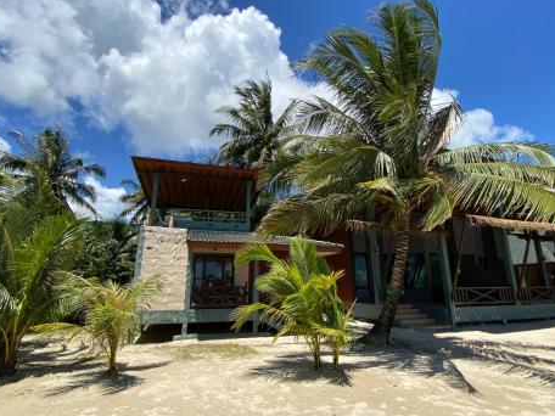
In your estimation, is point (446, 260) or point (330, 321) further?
point (446, 260)

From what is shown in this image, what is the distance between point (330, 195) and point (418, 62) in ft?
12.5

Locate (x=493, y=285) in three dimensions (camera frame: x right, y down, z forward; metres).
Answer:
(8.44, 3.03, 13.89)

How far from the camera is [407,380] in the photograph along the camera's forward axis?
5703 millimetres

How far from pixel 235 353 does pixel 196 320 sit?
3.25 m

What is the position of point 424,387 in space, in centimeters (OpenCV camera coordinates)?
(222, 272, 535)

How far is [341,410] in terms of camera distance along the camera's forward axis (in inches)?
174

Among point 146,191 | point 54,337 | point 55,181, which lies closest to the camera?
point 54,337

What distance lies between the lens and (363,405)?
460cm

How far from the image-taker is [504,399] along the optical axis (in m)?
4.87

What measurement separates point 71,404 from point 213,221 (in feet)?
30.0

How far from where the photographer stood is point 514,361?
6.93m

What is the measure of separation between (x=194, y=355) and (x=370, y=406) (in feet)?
15.2

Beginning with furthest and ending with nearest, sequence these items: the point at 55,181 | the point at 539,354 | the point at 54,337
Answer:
the point at 55,181
the point at 54,337
the point at 539,354

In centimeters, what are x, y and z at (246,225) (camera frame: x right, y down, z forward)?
(-122, 69, 1376)

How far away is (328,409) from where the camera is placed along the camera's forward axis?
4.47 meters

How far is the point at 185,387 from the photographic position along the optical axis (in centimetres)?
545

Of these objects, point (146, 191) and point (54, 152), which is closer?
point (146, 191)

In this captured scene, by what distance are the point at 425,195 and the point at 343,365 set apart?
15.2 ft

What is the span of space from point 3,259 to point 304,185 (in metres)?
6.07

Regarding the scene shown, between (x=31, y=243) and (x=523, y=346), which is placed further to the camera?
(x=523, y=346)

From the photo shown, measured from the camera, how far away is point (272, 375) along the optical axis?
6030mm

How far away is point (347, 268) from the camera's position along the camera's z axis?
47.7 feet
